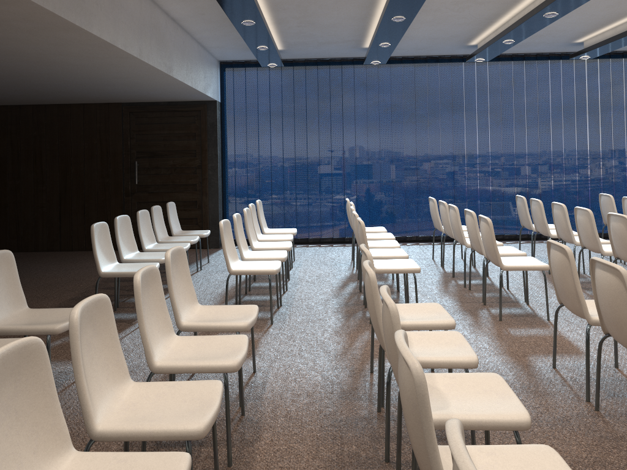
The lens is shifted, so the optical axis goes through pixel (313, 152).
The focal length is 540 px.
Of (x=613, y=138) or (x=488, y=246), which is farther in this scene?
(x=613, y=138)

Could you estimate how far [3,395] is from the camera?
163 cm

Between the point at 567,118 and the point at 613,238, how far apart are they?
447 cm

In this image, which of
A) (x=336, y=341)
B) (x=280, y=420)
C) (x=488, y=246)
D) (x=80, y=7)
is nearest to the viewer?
(x=280, y=420)

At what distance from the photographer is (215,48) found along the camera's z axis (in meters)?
8.12

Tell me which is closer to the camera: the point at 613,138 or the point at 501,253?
the point at 501,253

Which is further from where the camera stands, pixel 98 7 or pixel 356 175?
pixel 356 175

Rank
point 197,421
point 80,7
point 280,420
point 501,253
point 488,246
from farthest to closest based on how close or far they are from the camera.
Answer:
point 501,253, point 488,246, point 80,7, point 280,420, point 197,421

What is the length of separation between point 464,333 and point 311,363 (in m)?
1.37

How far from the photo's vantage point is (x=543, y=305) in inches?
203

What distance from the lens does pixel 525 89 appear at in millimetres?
9006

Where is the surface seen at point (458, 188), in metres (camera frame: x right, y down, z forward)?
(2.44, 0.62, 9.02)

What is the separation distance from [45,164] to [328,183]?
187 inches

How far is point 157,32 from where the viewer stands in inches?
228

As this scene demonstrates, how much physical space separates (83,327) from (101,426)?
0.38 metres

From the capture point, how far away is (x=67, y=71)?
19.1 ft

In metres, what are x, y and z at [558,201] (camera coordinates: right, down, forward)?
(4.09, 0.83, 8.98)

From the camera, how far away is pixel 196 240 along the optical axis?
6805mm

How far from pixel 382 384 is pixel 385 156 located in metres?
6.12

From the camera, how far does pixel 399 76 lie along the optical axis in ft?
29.8

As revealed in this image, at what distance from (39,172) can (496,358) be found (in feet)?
25.8

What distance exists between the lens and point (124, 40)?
4820mm

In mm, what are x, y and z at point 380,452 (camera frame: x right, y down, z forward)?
(330, 1480, 2643)
